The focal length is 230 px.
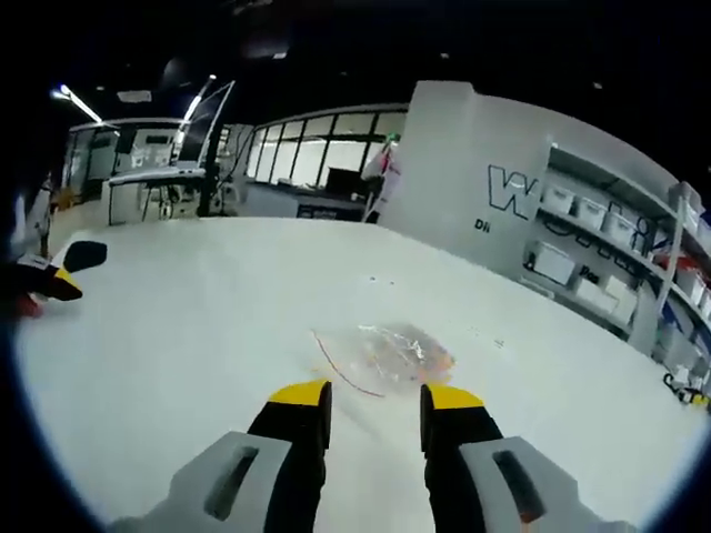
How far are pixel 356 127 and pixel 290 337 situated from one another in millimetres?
4355

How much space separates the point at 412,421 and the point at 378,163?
2704 mm

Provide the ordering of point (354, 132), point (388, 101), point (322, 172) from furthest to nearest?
point (322, 172) > point (354, 132) > point (388, 101)

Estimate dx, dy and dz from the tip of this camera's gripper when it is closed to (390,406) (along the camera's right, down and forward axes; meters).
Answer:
(0.005, 0.047, 0.034)

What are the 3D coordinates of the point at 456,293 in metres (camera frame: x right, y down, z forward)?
(0.182, 0.037, 0.467)

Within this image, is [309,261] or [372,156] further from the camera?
[372,156]

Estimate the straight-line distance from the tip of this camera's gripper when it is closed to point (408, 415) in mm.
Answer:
63

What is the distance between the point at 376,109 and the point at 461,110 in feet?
5.88

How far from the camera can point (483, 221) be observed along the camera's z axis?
91.07 inches

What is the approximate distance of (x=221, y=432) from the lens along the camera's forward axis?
9.9 centimetres

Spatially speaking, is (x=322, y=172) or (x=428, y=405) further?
(x=322, y=172)

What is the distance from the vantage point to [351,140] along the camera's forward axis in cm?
368.3

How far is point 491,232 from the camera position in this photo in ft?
7.50

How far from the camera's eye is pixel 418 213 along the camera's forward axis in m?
2.64

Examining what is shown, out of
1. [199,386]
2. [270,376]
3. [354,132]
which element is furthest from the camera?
[354,132]

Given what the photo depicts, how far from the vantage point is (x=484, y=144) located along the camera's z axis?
2.11 m

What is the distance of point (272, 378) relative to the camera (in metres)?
0.16

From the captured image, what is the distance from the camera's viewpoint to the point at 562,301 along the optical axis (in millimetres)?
1562

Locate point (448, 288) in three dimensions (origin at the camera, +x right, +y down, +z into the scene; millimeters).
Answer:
(172, 27, 489)

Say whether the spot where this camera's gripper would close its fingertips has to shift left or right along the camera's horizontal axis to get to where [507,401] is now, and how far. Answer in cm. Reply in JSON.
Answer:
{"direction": "right", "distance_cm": 13.0}

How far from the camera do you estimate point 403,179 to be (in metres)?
2.63

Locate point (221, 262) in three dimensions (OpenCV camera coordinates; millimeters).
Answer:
(-231, -21, 316)

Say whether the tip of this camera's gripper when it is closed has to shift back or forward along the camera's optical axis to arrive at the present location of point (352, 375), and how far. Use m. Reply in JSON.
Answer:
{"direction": "forward", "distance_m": 0.059}

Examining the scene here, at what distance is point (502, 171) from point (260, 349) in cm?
274.0

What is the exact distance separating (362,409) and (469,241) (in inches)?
101.88

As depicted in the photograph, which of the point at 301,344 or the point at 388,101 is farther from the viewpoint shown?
the point at 388,101
